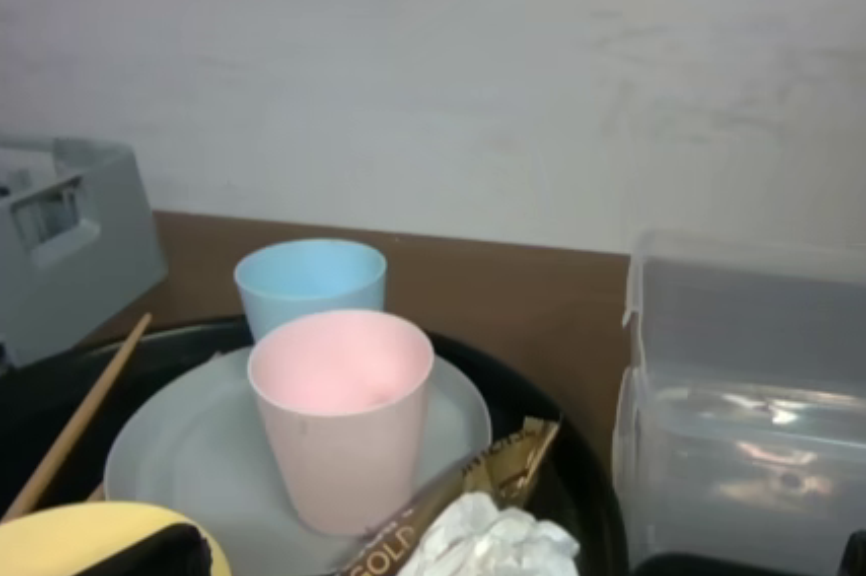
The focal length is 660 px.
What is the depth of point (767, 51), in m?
0.531
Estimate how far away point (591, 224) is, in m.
0.624
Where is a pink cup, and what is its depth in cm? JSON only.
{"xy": [343, 364], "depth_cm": 31.1}
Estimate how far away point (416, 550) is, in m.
0.258
